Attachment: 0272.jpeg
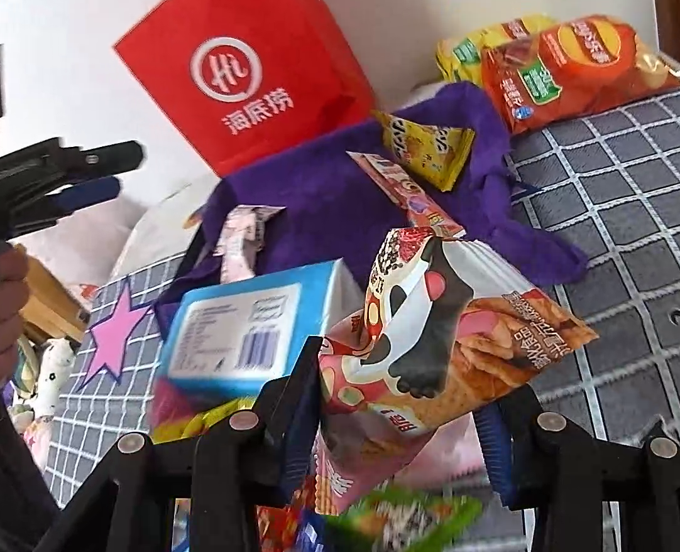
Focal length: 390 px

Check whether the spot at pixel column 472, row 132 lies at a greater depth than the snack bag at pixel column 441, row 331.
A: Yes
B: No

A: Yes

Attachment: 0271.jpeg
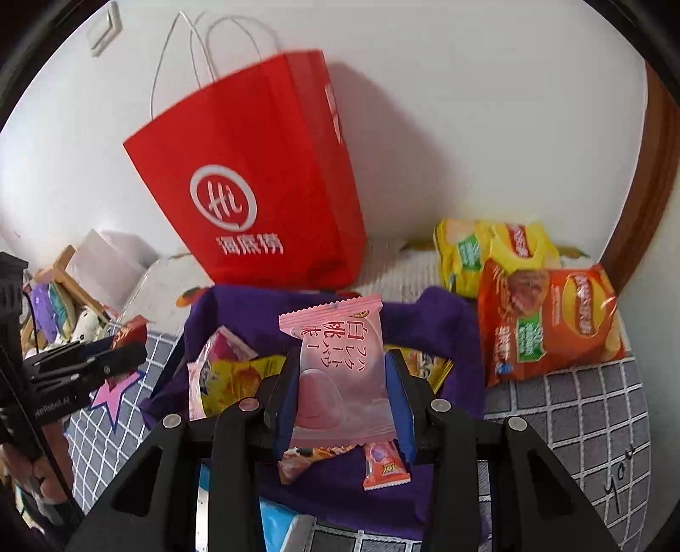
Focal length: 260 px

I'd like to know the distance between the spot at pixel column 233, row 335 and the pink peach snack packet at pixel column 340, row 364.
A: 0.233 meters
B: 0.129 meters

A: 0.233 meters

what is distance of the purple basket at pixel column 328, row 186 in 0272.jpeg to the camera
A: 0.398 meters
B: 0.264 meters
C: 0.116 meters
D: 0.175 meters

A: 0.398 meters

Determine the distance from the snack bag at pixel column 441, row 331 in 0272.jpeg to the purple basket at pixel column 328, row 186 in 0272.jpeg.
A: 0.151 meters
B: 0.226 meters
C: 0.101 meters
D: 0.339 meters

D: 0.339 meters

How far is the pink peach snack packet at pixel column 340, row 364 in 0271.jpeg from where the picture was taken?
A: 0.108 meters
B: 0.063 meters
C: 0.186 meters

A: 0.108 meters

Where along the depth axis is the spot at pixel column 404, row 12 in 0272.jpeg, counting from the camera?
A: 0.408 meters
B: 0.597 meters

A: 0.408 meters

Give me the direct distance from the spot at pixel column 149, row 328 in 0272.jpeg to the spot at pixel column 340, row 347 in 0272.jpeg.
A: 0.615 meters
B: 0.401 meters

B: 0.401 meters

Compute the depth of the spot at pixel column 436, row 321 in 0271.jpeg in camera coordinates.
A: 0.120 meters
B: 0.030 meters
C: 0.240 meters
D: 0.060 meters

C: 0.240 meters

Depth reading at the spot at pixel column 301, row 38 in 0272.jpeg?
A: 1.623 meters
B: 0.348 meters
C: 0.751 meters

B: 0.348 meters

